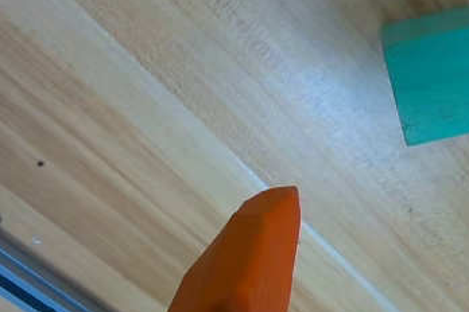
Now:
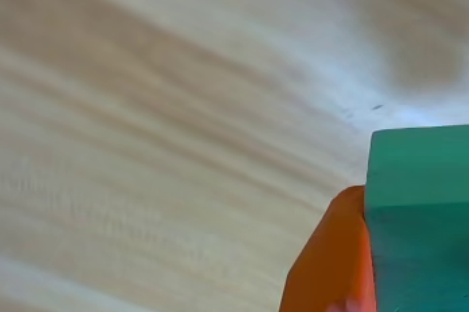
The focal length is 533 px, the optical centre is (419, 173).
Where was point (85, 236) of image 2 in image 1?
[210, 38]
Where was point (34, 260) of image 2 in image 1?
[136, 45]
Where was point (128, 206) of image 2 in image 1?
[275, 23]
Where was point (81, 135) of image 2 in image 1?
out of view
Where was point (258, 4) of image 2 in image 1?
out of view
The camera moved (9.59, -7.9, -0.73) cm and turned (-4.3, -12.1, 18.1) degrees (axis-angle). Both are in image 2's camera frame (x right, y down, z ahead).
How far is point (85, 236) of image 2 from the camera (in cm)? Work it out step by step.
Same point in image 1: (210, 38)
Lens distortion: small
Without the rotation = (210, 38) rotated by (4.3, 12.1, -18.1) degrees = (292, 57)
Shift in x = 292 - 85 = 207 px
Pixels from centre = 292 - 419 = -127 px
Depth = (focal length × move right - pixels from centre × move ahead) / shift = (533 × 9.59 - (-127) × (-0.73)) / 207 = (5111.47 - 92.71) / 207 = 5018.76 / 207 = 24.2 cm
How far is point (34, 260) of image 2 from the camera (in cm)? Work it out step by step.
Same point in image 1: (136, 45)
Lens distortion: too large to triangulate
Depth by eye ≈ 24.4 cm
